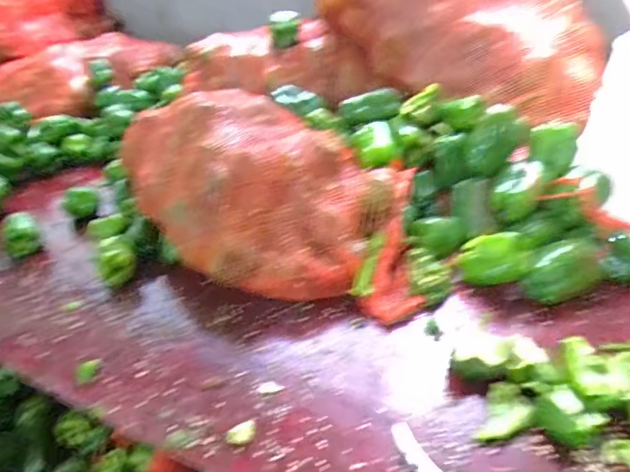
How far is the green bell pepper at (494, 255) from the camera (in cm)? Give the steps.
Edge pixels: (455, 266), (532, 252)
Physical size ≈ 12.5 cm
Apparent size = √((532 − 455)² + (266 − 252)²) = 78 px
Focal length ≈ 480 px
Depth = focal length × physical size / apparent size = 480 × 12.5 / 78 = 76.9 cm
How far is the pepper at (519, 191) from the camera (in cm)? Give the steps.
Edge pixels: (519, 161), (519, 219)
Physical size ≈ 10.1 cm
Apparent size = 219 − 161 = 58 px
Depth = focal length × physical size / apparent size = 480 × 10.1 / 58 = 83.6 cm
